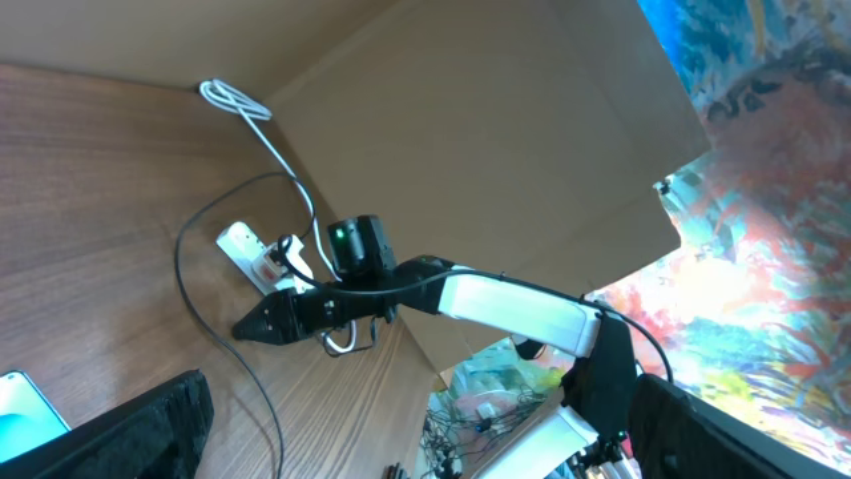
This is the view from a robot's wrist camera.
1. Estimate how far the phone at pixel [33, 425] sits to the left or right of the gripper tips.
Left by 302 mm
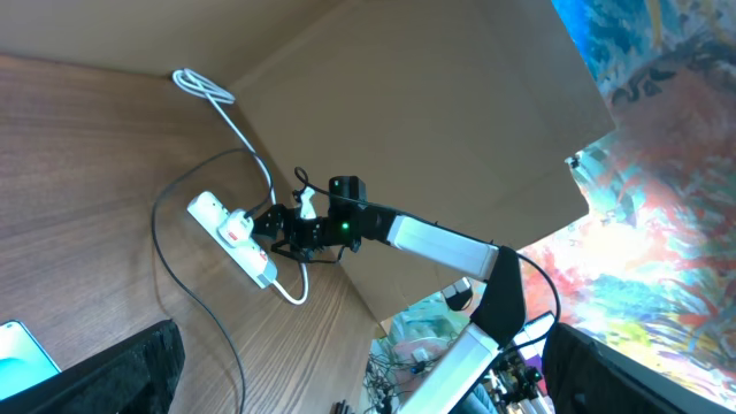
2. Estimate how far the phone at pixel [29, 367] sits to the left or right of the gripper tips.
Left by 302 mm
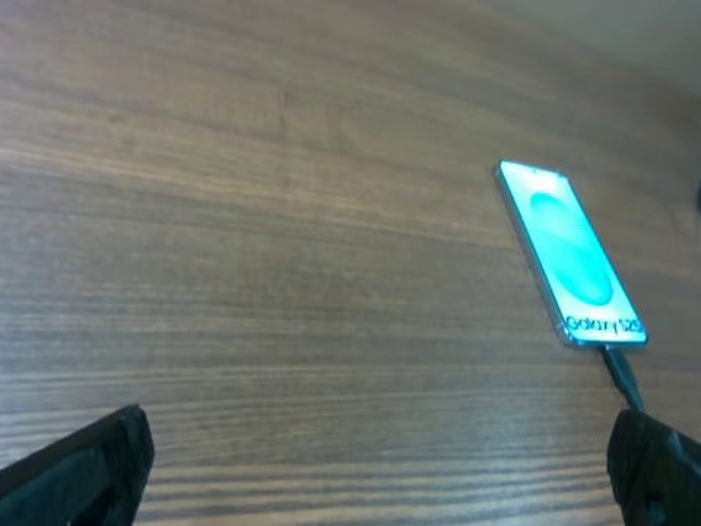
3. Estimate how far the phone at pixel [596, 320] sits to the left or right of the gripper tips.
Right by 127 mm
